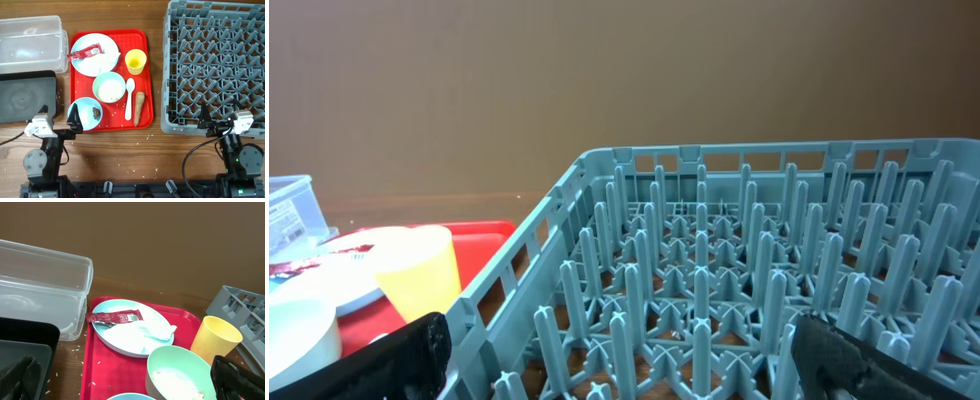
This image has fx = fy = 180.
> The crumpled tissue seen at (161, 331) sideways from the fingers: how far (mm)? Return JSON. Count right as positive.
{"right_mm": 80}
> How far ahead of the fingertips is the crumpled tissue seen at (161, 331), measured along the gripper's pointing direction (mm)? Return JSON.
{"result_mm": 258}
